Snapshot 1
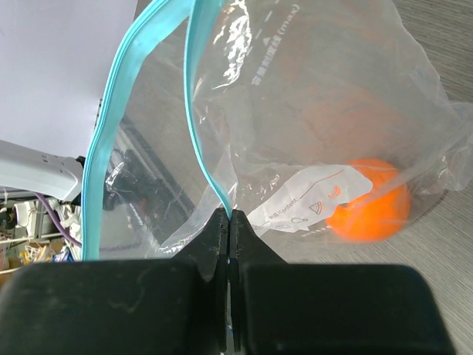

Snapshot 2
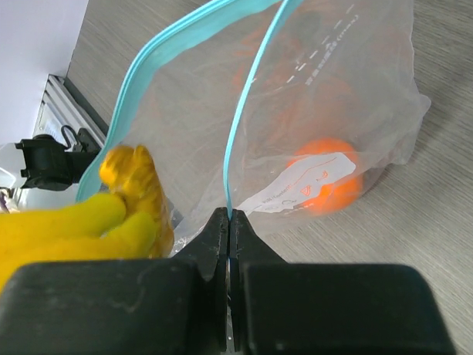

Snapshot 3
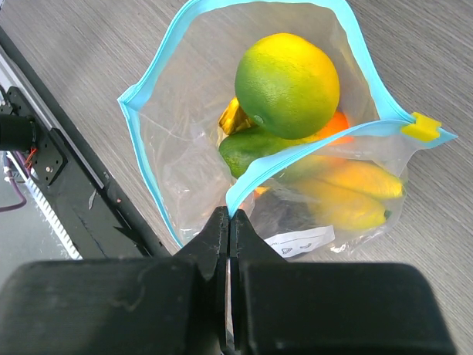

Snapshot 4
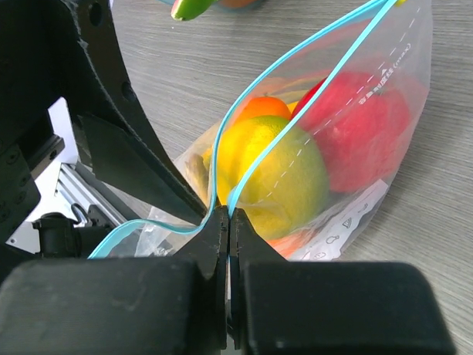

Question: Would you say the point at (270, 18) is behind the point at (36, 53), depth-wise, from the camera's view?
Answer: Yes.

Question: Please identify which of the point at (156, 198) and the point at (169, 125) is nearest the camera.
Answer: The point at (156, 198).

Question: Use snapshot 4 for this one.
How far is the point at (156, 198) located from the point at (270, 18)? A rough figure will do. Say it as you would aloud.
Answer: Thirty centimetres.

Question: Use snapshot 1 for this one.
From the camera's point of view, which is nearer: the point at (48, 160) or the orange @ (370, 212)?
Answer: The orange @ (370, 212).

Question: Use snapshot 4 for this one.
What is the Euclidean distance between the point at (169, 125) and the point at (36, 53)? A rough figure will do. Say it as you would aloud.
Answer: Thirty-eight centimetres.

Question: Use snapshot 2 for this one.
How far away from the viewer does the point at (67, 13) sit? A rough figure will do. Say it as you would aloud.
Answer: Sixty-seven centimetres.

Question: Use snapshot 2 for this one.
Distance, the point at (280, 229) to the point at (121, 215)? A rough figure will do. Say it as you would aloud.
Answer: Twenty-nine centimetres.

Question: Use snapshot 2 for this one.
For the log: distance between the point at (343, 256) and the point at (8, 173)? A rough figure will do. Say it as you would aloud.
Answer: Fifty centimetres.

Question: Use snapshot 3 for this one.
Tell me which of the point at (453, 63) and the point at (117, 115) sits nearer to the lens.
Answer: The point at (453, 63).

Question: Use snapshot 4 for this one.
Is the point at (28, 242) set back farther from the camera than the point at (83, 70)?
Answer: Yes.

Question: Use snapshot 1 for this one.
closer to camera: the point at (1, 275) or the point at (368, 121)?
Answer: The point at (368, 121).

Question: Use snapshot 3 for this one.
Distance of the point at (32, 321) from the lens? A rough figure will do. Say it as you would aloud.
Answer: Three centimetres.

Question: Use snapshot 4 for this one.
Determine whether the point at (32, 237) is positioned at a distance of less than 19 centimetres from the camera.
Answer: No.

